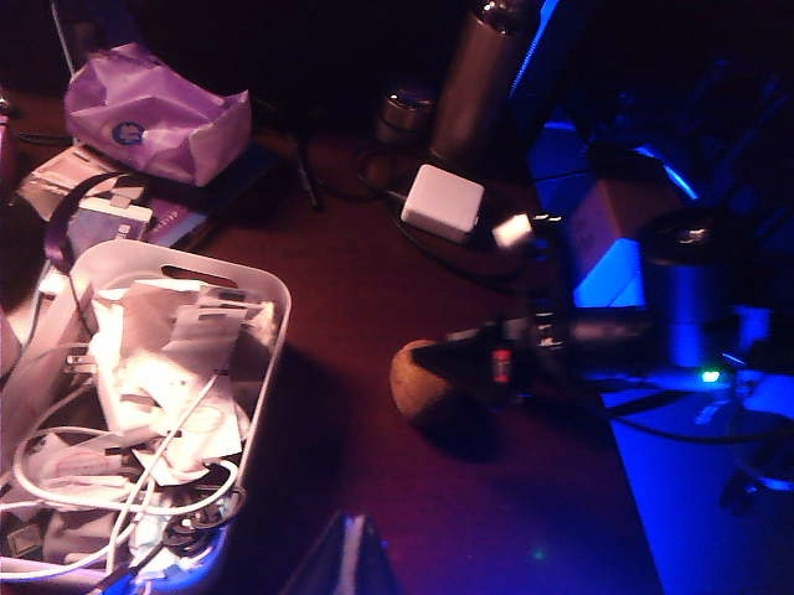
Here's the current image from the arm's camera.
Prompt: In this image, is the purple bag @ column 155, row 118 narrower than 2 inches? True or false?
Response: False.

Prompt: distance from camera to the metal bottle @ column 478, row 74? Give it in inches.
Response: 23.4

